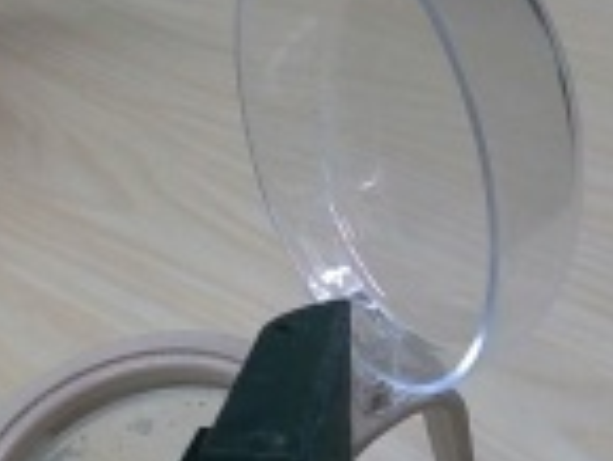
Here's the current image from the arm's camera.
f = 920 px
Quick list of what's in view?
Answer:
Clear round plastic piece, dark gripper finger, round beige rimmed object, wood-grain surface
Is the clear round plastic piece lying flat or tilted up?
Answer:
Tilted up
How far is point x=31, y=116 to the point at x=407, y=128?
Answer:
311 mm
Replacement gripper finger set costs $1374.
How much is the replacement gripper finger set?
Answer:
The replacement gripper finger set costs $1374.
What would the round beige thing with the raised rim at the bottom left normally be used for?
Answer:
Probably covering or holding something
How much is the distance from point x=285, y=437 to point x=433, y=264?
Answer:
101 mm
